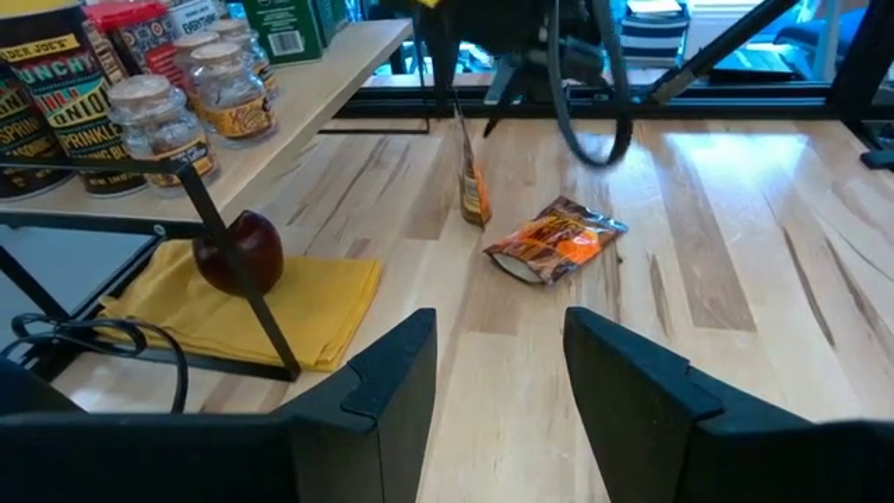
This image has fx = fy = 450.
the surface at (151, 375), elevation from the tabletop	0mm
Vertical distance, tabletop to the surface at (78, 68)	224mm
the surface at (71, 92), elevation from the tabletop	215mm
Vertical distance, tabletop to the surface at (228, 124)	167mm
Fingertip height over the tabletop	194mm
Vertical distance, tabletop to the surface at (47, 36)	239mm
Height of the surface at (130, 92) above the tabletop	209mm
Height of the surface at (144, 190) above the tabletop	154mm
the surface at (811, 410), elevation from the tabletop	0mm
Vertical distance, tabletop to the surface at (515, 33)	195mm
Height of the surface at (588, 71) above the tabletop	155mm
